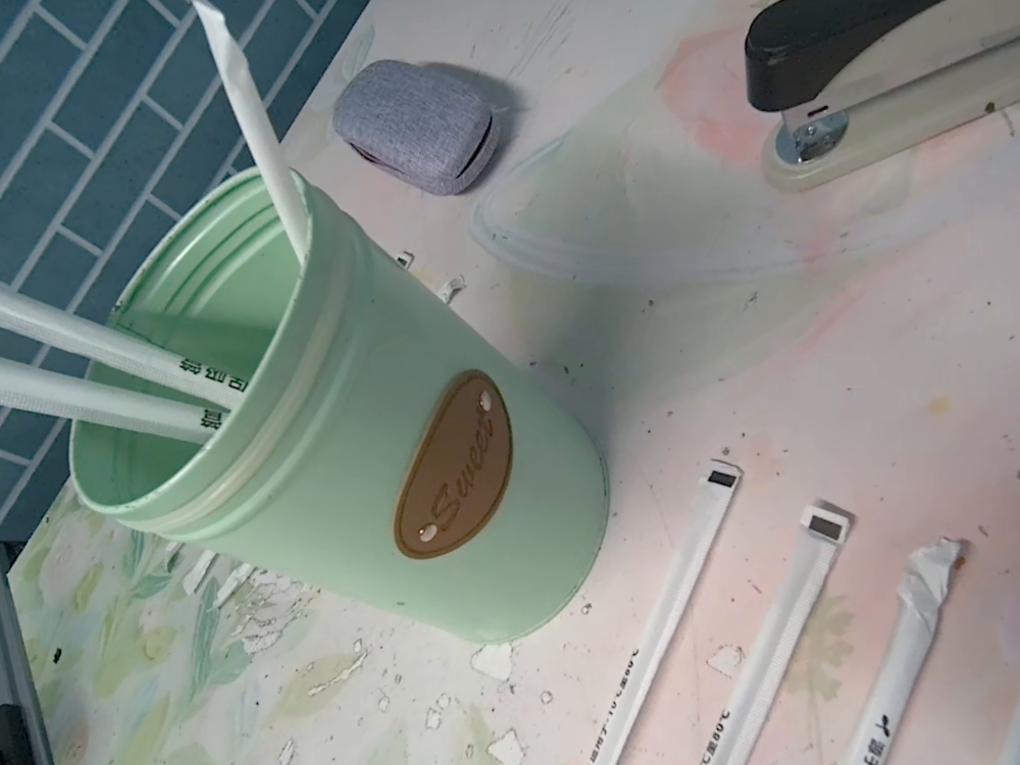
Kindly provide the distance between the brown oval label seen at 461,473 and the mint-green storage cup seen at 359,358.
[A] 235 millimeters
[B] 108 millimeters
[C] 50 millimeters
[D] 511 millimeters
C
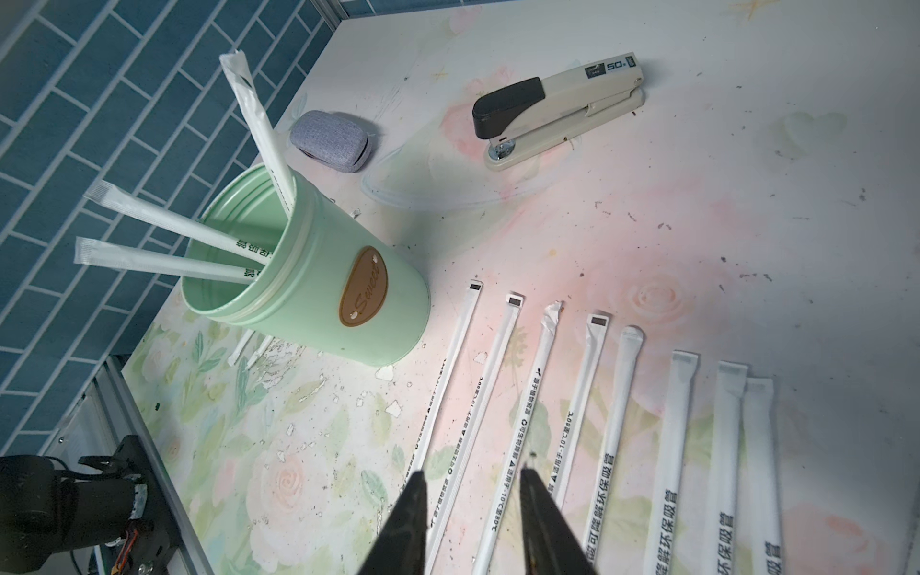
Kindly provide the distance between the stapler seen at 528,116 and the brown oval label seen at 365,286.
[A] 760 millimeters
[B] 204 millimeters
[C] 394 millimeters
B
